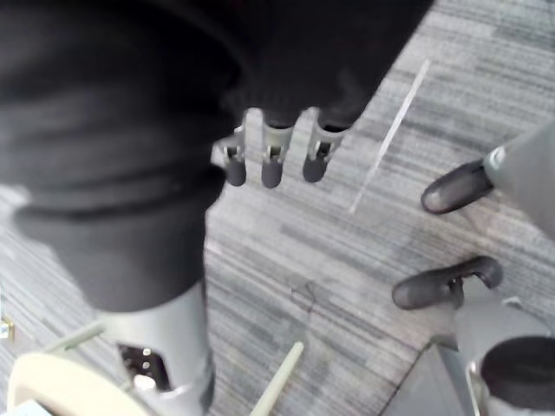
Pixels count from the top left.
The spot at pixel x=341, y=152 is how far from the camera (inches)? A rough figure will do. 22 in.
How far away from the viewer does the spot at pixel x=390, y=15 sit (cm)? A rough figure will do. Roughly 6 cm from the viewpoint.
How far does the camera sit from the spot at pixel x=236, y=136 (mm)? 143 mm, roughly.
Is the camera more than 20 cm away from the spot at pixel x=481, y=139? Yes.
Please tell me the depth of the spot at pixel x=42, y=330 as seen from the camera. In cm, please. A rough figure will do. Roughly 113 cm.
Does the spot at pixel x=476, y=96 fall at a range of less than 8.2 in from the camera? No.
